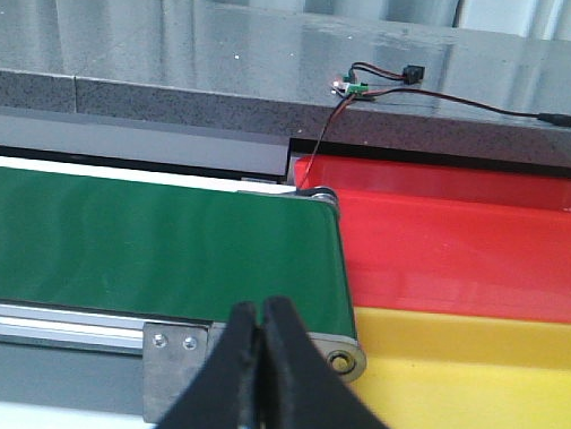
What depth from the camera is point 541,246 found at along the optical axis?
54.9 centimetres

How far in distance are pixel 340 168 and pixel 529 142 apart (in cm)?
18.7

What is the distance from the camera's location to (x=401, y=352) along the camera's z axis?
0.380m

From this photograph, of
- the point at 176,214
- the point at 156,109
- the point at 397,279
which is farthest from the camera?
the point at 156,109

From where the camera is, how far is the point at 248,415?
2.95 inches

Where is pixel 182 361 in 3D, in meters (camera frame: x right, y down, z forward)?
(-0.054, 0.077, 0.293)

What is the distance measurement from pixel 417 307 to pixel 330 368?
0.308m

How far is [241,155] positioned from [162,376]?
0.335 metres

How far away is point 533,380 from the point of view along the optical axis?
0.379 metres

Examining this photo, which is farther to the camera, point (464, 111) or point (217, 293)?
point (464, 111)

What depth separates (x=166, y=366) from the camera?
0.965 ft

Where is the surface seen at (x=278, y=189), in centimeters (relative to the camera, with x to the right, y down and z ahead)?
(-0.7, -2.6, 58.5)

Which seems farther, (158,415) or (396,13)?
(396,13)

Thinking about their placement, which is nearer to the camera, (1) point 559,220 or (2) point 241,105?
(2) point 241,105

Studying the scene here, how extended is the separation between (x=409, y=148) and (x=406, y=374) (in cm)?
27.1

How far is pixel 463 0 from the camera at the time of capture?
1117 mm

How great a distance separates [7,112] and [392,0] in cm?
81.8

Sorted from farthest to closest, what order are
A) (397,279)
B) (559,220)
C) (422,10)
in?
1. (422,10)
2. (559,220)
3. (397,279)

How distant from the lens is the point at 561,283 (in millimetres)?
493

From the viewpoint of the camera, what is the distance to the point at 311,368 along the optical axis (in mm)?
86

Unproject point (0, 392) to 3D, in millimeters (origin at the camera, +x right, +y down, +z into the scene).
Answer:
(-162, 101, 316)

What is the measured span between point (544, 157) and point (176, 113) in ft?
1.227

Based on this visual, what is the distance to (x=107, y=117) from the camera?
0.555m
